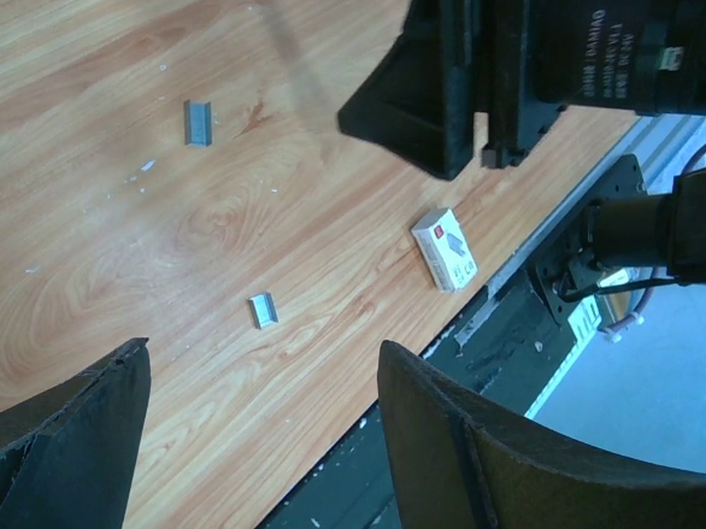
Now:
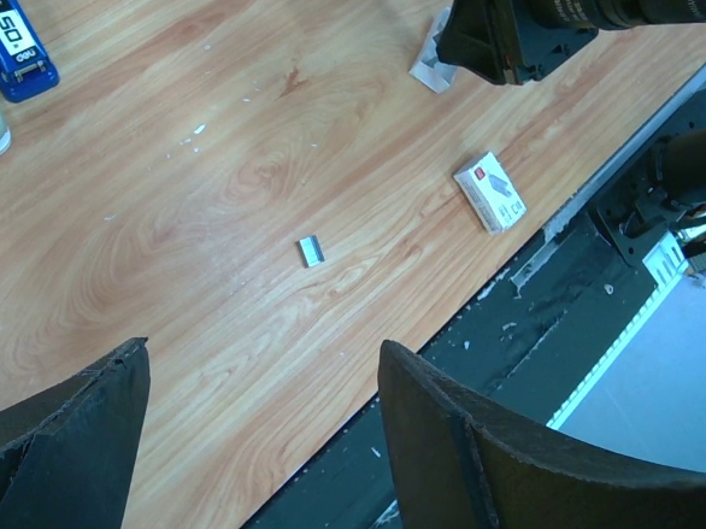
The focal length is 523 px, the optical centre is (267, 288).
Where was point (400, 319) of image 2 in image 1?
[348, 382]
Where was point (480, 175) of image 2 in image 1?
[438, 233]
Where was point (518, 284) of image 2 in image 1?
[461, 342]
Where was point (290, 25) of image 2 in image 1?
[259, 51]
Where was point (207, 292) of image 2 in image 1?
hidden
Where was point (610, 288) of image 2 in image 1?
[539, 345]
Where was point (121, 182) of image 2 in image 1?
[48, 226]
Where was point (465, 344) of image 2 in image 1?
hidden
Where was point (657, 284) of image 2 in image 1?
[576, 340]
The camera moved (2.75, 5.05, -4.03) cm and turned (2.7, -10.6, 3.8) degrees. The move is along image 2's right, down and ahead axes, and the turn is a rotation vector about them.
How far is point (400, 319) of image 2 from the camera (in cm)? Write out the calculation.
In image 1: (348, 382)
Lens distortion: small
Without the rotation = (348, 382) rotated by (-2.7, 10.6, -3.8) degrees = (460, 404)
Parallax in y = 404 - 319 = 85 px
Pixels from centre = 404 - 288 = 116 px
Depth = (focal length × move down - pixels from centre × move ahead) / parallax = (523 × 5.05 - 116 × (-4.03)) / 85 = (2641.15 - (-467.48)) / 85 = 3108.63 / 85 = 36.6 cm
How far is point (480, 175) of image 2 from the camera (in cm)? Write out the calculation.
In image 1: (438, 233)
Lens distortion: small
Without the rotation = (438, 233) rotated by (-2.7, 10.6, -3.8) degrees = (549, 239)
Parallax in x = 549 - 480 = 69 px
Pixels from centre = 549 - 267 = 282 px
Depth = (focal length × move right - pixels from centre × move ahead) / parallax = (523 × 2.75 - 282 × (-4.03)) / 69 = (1438.25 - (-1136.46)) / 69 = 2574.71 / 69 = 37.3 cm
